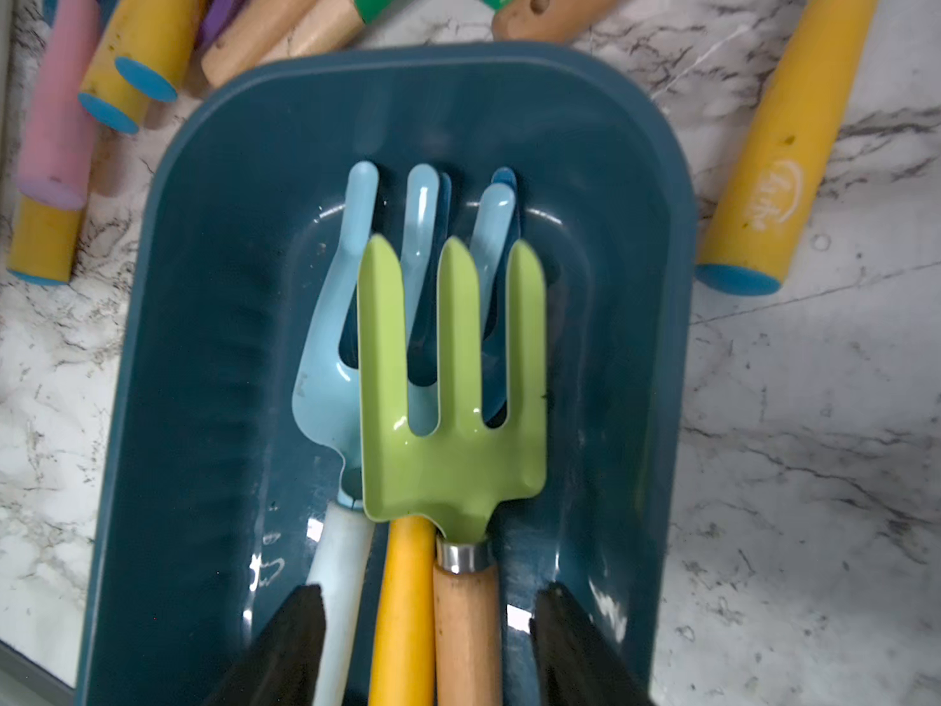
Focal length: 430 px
Could you tell me the side and height adjustment to line the gripper up with the yellow handle at <763, 210>?
Shift it 10.3 centimetres to the right and 7.0 centimetres up.
Should the TCP slide left or right to align with the dark teal storage box at <220, 483>?
Confirmed: left.
How far forward is the yellow handle at <763, 210>, measured from the fingertips along where the gripper points?
Around 7.7 centimetres to go.
